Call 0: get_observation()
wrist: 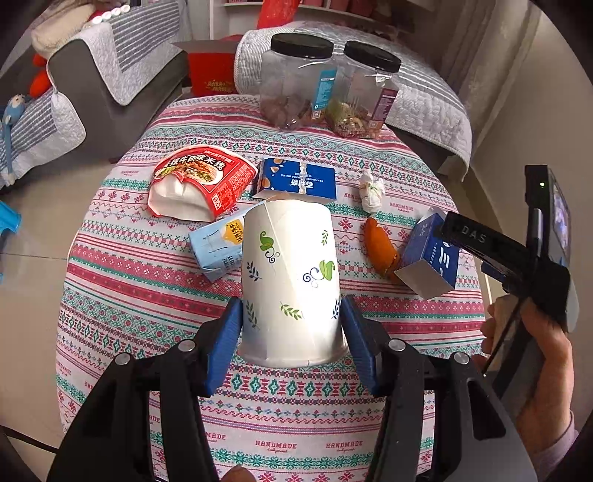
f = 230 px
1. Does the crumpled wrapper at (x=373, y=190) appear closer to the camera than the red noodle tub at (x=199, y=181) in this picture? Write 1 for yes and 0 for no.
0
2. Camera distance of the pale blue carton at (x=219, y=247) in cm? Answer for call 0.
20.9 cm.
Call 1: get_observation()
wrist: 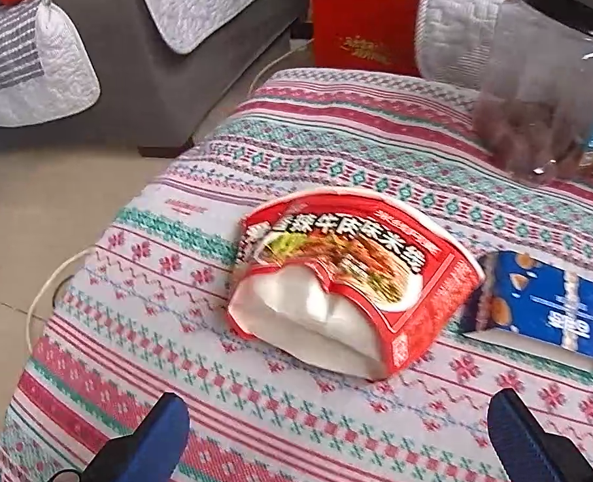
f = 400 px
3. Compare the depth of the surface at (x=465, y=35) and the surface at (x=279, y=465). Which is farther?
The surface at (x=465, y=35).
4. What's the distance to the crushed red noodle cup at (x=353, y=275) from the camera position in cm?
17.6 cm.
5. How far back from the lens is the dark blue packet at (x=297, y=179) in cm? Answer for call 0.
28.1 cm.
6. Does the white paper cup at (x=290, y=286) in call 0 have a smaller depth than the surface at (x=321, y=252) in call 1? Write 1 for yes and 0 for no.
1
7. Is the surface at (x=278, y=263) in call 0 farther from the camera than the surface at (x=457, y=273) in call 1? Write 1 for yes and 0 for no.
0
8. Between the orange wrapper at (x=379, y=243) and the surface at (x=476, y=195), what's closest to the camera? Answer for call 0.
The orange wrapper at (x=379, y=243).
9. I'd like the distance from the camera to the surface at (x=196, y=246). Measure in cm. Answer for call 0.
20.7 cm.
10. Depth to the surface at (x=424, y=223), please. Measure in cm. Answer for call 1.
22.0 cm.
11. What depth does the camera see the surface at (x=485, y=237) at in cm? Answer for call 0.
12.5 cm.
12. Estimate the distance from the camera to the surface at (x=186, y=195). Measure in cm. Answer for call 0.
22.0 cm.
